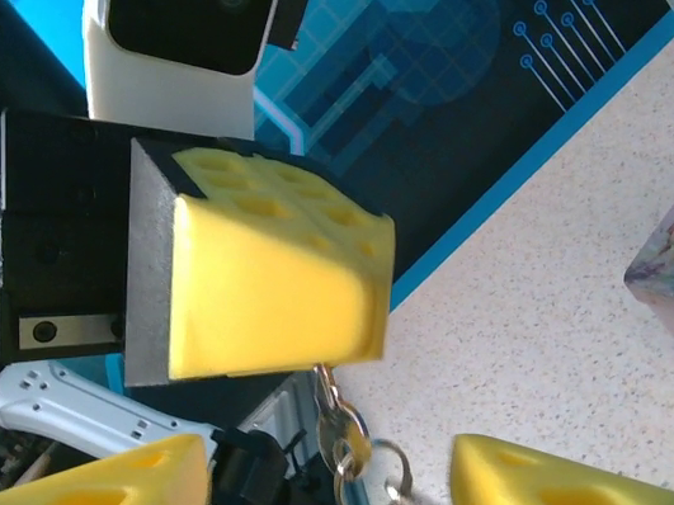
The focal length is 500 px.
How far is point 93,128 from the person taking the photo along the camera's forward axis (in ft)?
0.401

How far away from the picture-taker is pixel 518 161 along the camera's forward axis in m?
0.732

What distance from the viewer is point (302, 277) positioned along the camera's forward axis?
0.270 ft

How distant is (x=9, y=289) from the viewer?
4.73 inches

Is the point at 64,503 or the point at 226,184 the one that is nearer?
the point at 64,503

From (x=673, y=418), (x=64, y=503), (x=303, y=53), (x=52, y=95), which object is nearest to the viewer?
(x=64, y=503)

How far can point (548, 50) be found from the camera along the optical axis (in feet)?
2.313

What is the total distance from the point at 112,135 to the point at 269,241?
68mm

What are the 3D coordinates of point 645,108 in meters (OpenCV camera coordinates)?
(0.351, -0.164, 0.581)

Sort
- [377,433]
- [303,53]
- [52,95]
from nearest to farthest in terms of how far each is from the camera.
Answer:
[52,95], [377,433], [303,53]

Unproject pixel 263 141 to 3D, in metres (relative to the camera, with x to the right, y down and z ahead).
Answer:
(-0.101, -0.152, 0.686)

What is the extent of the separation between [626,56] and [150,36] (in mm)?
768

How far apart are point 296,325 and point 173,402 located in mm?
767

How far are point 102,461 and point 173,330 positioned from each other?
0.024 meters

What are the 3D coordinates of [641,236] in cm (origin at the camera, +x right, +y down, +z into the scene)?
(27.4, -1.4, 45.4)

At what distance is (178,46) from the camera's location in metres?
0.131

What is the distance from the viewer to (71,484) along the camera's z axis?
0.070m

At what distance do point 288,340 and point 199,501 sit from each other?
0.114 ft

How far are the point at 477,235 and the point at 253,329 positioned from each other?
61.2 cm

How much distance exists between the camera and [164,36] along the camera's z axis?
0.420 ft

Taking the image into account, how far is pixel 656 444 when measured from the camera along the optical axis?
0.322 metres

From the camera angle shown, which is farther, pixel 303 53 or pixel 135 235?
pixel 303 53

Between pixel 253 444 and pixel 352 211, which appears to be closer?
pixel 352 211
